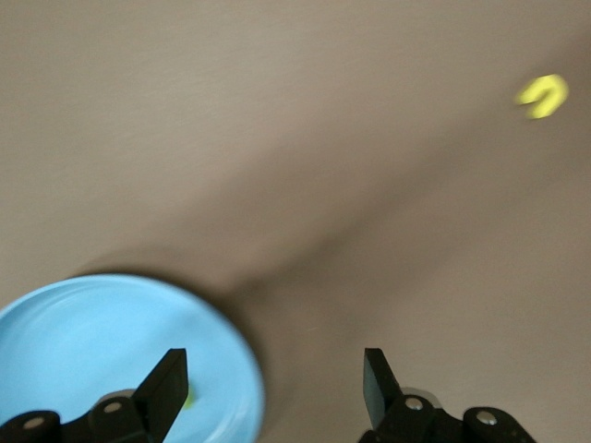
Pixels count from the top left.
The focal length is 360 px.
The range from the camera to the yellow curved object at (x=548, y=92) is 246 mm.
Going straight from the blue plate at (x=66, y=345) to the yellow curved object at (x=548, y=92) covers 385 mm.
